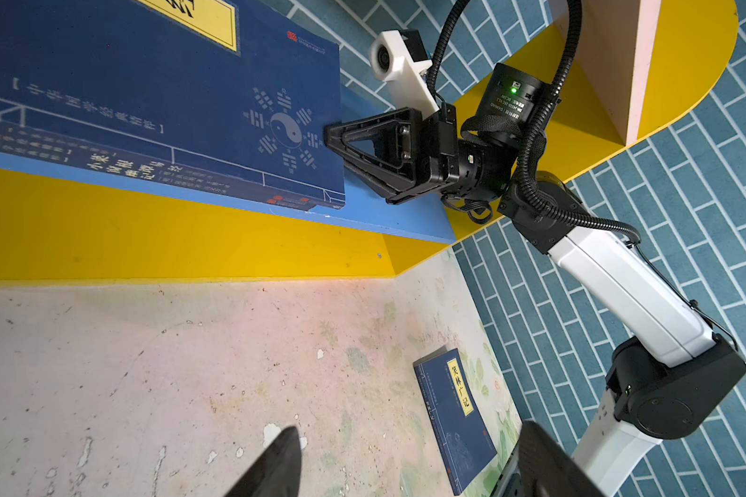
Q: How close are the fingertips to the blue cover @ (x=92, y=73), distance-wise (centimeters)? A rough figure will do.
A: Approximately 20 cm
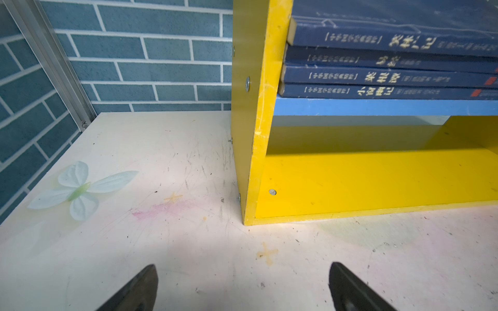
Q: How close are the fingertips to the top navy book @ (x=405, y=35), distance-wise (centimeters)? A rough figure will do.
A: Approximately 15 cm
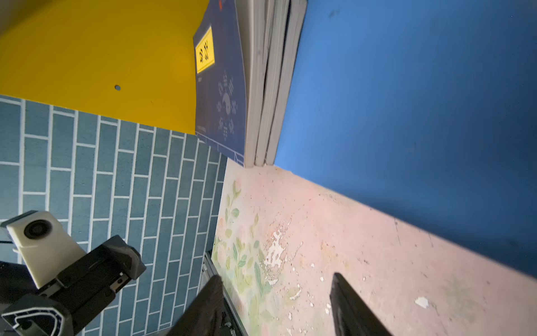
Q: How close are the fingertips to the blue board @ (x=411, y=120), distance-wise (centimeters)? A rough figure will do.
A: Approximately 10 cm
